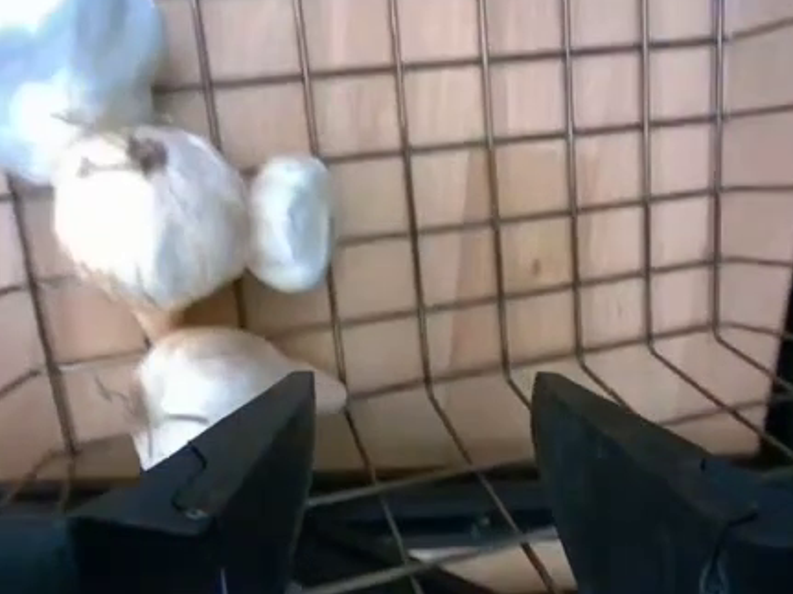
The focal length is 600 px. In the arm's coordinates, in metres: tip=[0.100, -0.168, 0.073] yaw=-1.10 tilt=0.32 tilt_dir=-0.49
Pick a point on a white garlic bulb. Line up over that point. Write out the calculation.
White garlic bulb: pixel (291, 194)
Spot straight below the gripper: (313, 310)
Gap right in the picture: about -0.011 m
Gap up in the picture: about 0.037 m
Picture right, in the arm's axes = (cos(yaw), sin(yaw)) = (cos(-1.10), sin(-1.10)) = (0.454, -0.891)
Picture up, in the arm's axes = (-sin(yaw), cos(yaw)) = (0.891, 0.454)
Move = gap right * picture right + gap up * picture up = -0.011 * (0.454, -0.891) + 0.037 * (0.891, 0.454) = (0.028, 0.027) m
Target = tip + move = (0.100, -0.168) + (0.028, 0.027) = (0.128, -0.141) m
Length of the move = sqrt(0.028^2 + 0.027^2) = 0.039 m
Lined up already (within 0.02 m)? 0.039 >= 0.02, so no
